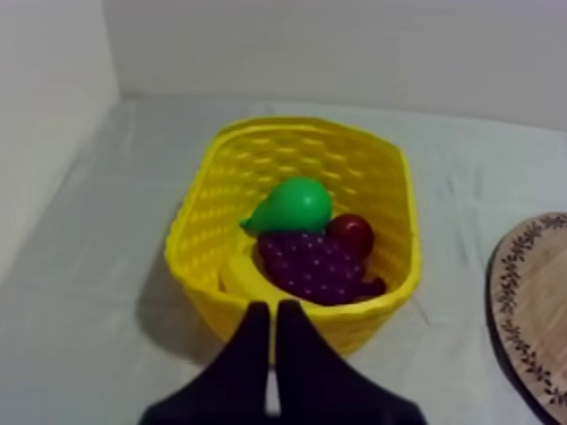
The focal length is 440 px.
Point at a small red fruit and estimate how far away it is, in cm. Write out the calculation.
Location: (348, 230)
Edges: (332, 219), (371, 244)
Size in pixels = √((371 - 332)² + (244 - 219)²) = 46 px
True size ≈ 4.4 cm
Distance from the camera = focal length · true size / size in pixels = 440 · 4.4 / 46 = 42.1 cm
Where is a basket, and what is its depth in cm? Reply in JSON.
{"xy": [266, 149], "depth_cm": 43.9}
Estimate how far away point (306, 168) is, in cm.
45.5
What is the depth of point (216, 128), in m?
0.605
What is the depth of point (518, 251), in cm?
41.9
